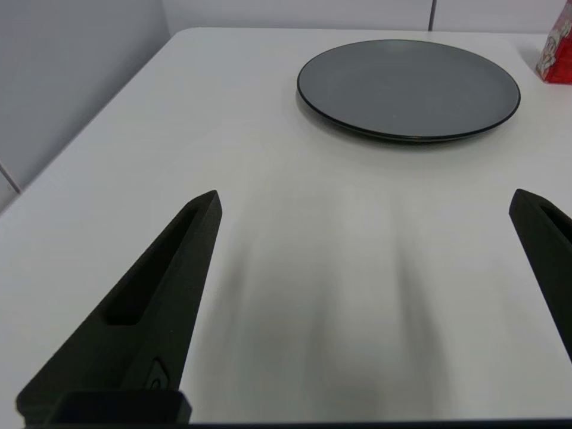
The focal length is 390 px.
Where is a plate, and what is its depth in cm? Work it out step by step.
Location: (408, 89)
Edge pixels: (296, 80), (519, 102)
Size in pixels = √((519 - 296)² + (102 - 80)²) = 224 px
Real size ≈ 22.4 cm
Distance = focal length × real size / size in pixels = 390 × 22.4 / 224 = 39.0 cm
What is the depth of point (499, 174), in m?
0.315
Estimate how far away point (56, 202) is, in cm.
28.2
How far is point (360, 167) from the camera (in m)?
0.319
